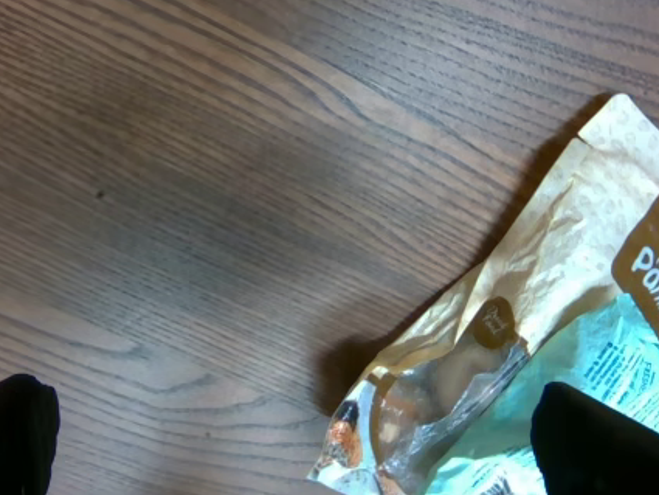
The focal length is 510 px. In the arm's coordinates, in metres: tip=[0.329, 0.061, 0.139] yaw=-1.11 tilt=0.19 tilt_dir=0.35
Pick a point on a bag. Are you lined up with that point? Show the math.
Bag: pixel (599, 303)
Going straight down, the gripper lands at: (281, 217)
Offset right in the image ≈ 0.131 m
Offset up in the image ≈ -0.025 m
Image right, in the arm's axes = (cos(yaw), sin(yaw)) = (cos(-1.11), sin(-1.11)) = (0.445, -0.896)
Image up, in the arm's axes = (-sin(yaw), cos(yaw)) = (0.896, 0.445)
Move = offset right × image right + offset up × image up = 0.131 × (0.445, -0.896) + (-0.025) × (0.896, 0.445) = (0.036, -0.129) m
Target = tip + move = (0.329, 0.061) + (0.036, -0.129) = (0.365, -0.068) m
Length of the move = √(0.036² + (-0.129)²) = 0.134 m
Lined up (within 0.02 m)? 0.134 ≥ 0.02, so no
